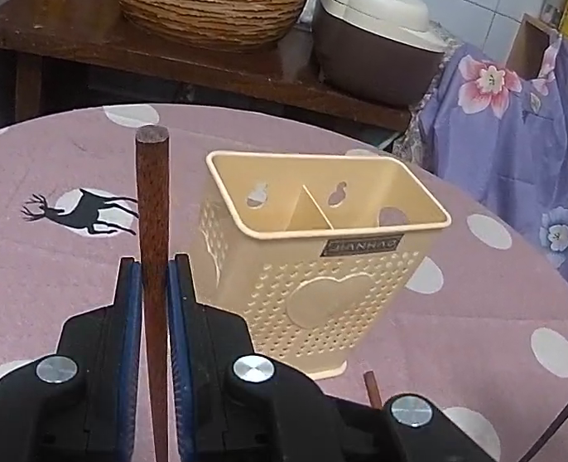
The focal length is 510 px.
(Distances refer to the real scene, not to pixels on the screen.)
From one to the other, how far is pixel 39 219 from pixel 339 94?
1.891 feet

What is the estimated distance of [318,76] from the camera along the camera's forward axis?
2.844 feet

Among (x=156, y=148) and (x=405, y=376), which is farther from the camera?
(x=405, y=376)

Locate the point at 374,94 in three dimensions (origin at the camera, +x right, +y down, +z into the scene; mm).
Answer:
(160, -224, 835)

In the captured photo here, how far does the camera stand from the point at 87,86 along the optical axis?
91.1 cm

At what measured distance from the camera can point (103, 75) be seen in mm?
923

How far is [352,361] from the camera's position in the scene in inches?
15.63

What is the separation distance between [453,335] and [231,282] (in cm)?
28.3

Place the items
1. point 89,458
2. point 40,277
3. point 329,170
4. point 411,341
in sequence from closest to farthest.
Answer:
point 89,458 → point 329,170 → point 40,277 → point 411,341

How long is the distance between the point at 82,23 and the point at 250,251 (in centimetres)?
73.2

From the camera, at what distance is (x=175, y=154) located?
546 millimetres

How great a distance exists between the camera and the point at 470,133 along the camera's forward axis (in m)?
0.871

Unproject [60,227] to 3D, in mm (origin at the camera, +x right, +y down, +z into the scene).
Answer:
(-188, 1, 403)

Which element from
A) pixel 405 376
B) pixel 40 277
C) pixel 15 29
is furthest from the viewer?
pixel 15 29

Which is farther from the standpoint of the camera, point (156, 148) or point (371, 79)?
point (371, 79)

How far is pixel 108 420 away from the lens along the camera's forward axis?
73 millimetres

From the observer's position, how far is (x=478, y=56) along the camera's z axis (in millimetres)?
901

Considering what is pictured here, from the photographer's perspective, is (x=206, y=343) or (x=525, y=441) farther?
(x=525, y=441)

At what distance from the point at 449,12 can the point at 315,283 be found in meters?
1.196

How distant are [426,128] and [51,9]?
0.729 m

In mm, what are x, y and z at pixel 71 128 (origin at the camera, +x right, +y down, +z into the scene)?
(-234, -111, 519)

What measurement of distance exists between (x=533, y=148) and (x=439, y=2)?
522 mm

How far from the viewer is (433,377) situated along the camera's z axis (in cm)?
40.7
